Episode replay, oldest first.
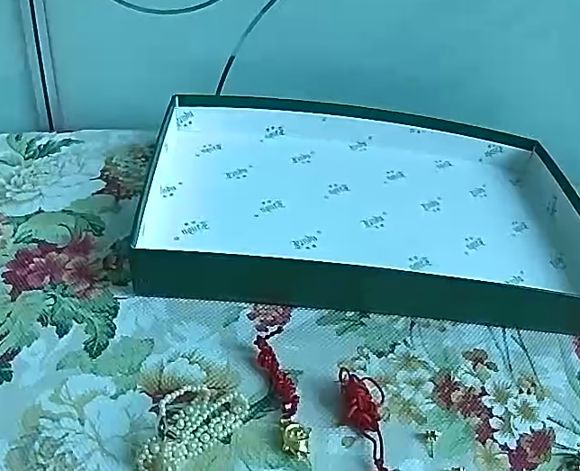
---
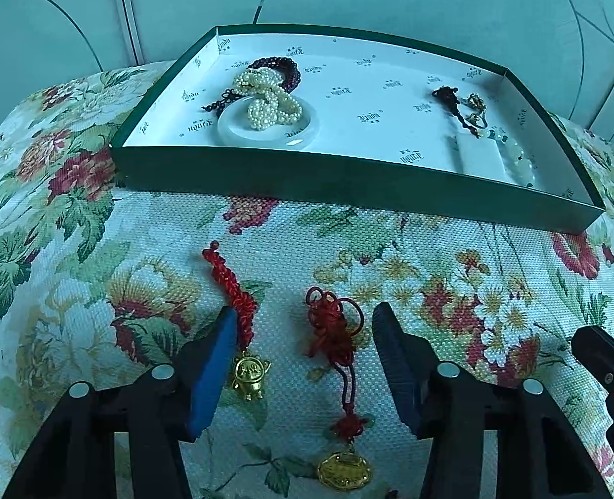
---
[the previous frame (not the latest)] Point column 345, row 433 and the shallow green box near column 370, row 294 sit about 0.086 m from each other.
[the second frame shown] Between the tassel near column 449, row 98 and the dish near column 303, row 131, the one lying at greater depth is the tassel.
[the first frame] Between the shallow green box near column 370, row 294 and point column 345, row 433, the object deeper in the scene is the shallow green box near column 370, row 294.
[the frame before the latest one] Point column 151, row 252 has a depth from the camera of 0.294 m.
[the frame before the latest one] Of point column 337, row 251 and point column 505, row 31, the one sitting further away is point column 505, row 31.
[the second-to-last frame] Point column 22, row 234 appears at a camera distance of 0.349 m.
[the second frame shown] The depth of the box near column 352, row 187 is 0.152 m.
